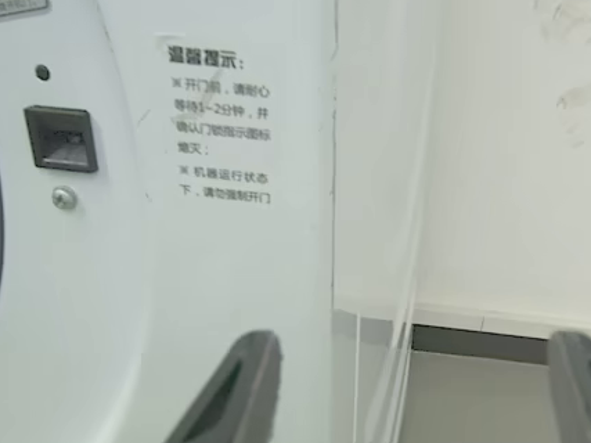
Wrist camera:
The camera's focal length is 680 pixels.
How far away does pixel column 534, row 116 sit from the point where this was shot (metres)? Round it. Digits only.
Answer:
0.78
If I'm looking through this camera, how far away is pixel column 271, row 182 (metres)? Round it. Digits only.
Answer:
0.22
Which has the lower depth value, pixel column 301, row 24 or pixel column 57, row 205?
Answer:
pixel column 301, row 24
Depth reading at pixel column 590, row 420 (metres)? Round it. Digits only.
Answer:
0.08
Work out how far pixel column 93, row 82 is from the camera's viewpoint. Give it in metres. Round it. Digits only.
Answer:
0.24
